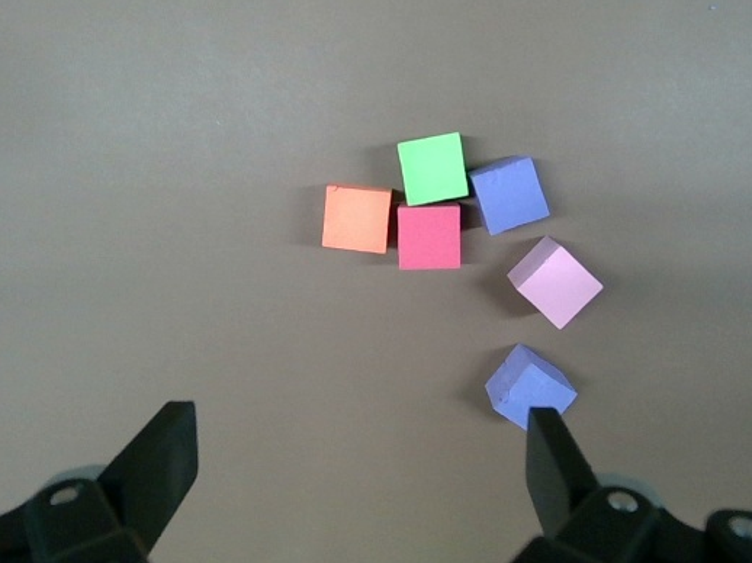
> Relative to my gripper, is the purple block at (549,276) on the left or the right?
Right.
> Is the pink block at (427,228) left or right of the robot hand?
Right.
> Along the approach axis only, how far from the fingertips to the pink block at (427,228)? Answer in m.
0.382 metres.
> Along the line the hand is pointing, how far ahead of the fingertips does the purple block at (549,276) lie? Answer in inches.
14.9 inches.
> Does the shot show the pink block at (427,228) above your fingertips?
Yes.
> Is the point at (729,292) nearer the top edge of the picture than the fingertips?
Yes.
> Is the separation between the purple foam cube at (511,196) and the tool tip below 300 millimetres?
No.
